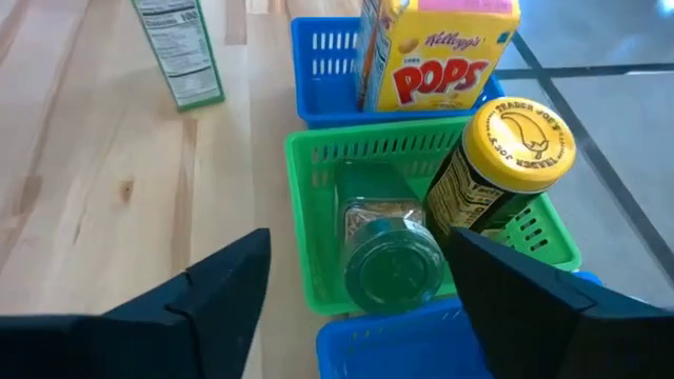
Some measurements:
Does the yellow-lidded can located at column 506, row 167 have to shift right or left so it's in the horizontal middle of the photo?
Left
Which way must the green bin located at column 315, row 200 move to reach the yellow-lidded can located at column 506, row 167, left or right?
Right
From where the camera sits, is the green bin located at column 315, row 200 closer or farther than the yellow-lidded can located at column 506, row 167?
Farther
